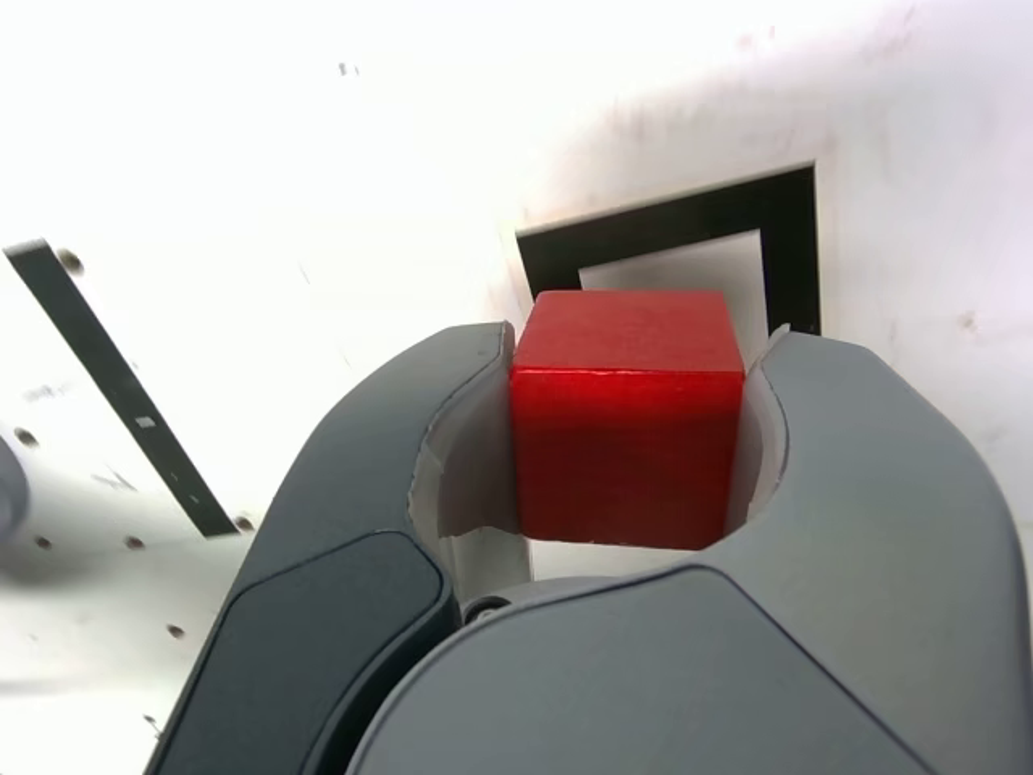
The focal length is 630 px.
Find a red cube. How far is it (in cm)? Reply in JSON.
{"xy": [625, 380], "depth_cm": 10.6}
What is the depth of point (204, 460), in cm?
28.1
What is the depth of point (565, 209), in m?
0.210
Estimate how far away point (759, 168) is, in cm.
19.8
